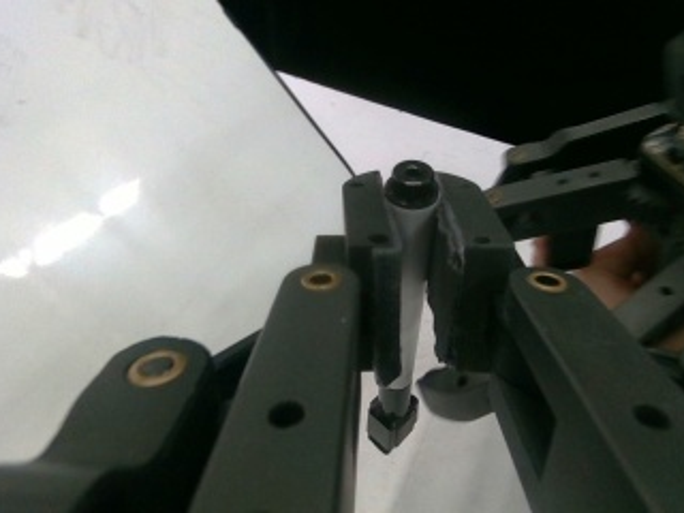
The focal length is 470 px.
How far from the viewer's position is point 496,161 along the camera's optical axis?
0.431m

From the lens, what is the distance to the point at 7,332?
0.546ft

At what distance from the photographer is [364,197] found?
0.101 meters

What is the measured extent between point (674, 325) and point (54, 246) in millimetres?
210

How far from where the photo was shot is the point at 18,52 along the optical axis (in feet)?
0.653

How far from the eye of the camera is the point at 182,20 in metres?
0.256

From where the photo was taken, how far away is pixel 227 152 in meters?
0.246

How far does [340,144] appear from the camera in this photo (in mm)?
427

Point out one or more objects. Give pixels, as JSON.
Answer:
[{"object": "marker", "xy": [402, 298]}]

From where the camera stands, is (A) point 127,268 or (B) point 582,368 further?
(A) point 127,268

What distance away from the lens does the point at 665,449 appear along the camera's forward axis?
0.045 m

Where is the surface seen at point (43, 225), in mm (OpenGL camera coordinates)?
(-112, 12, -184)

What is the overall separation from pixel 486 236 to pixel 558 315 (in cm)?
2.3

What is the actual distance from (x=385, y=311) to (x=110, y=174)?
0.165m

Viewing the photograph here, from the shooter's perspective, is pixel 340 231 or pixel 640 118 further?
pixel 340 231

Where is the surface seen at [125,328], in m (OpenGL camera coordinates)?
(-0.085, -0.028, -0.189)

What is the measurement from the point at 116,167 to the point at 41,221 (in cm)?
3.8

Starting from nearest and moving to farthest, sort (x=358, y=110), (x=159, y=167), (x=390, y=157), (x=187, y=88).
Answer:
(x=159, y=167) < (x=187, y=88) < (x=390, y=157) < (x=358, y=110)
